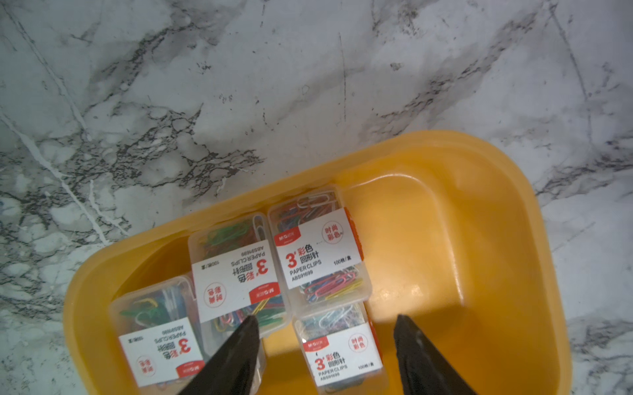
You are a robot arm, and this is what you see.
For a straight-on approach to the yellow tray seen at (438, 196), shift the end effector 7.7 centimeters right and 2.4 centimeters up.
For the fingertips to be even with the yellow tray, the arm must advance 7.1 centimeters.
